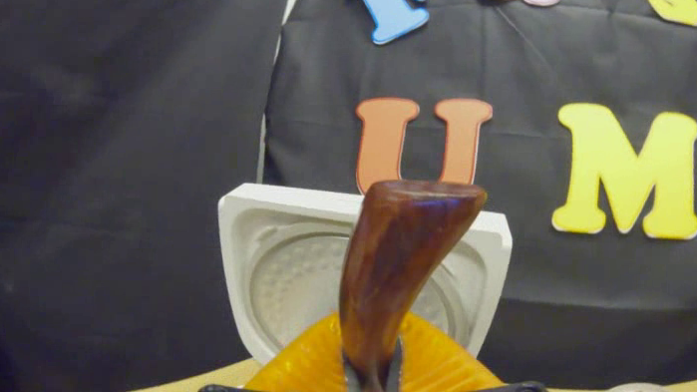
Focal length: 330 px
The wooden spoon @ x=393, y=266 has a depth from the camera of 8 cm.
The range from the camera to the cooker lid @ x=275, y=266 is 25 cm.
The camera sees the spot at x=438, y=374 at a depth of 9 cm.
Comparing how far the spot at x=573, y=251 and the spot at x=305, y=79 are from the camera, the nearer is the spot at x=573, y=251.
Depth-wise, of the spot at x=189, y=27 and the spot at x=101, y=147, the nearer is the spot at x=101, y=147.
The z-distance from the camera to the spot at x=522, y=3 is 58 cm.
